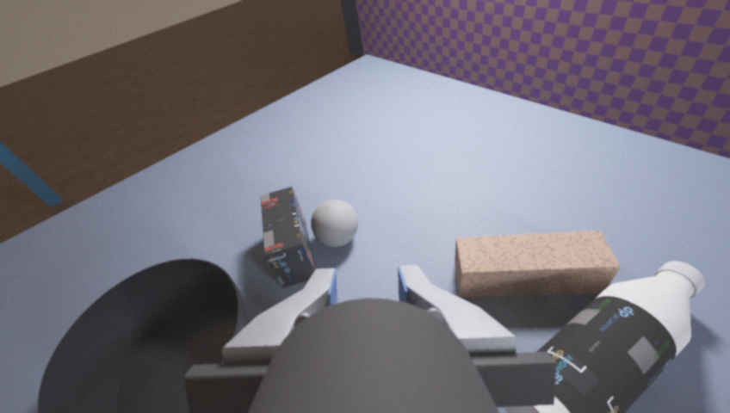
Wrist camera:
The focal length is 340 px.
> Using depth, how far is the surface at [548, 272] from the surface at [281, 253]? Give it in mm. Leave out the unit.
256
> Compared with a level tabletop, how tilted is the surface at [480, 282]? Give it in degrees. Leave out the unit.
90
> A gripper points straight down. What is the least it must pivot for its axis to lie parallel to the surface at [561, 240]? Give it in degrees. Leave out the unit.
90
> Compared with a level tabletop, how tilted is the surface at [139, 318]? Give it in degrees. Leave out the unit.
71
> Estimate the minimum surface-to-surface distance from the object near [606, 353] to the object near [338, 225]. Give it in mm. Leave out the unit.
207
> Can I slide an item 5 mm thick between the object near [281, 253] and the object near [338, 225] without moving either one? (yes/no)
Yes
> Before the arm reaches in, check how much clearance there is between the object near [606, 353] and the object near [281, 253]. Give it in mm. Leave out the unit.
209
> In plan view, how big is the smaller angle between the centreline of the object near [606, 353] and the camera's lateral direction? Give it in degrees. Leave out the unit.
34
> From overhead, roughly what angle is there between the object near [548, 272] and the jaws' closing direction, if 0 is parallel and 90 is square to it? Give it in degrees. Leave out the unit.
5
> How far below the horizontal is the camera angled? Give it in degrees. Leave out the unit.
45
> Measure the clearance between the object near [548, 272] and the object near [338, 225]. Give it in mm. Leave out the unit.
114
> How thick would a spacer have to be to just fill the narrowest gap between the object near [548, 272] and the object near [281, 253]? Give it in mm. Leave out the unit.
155
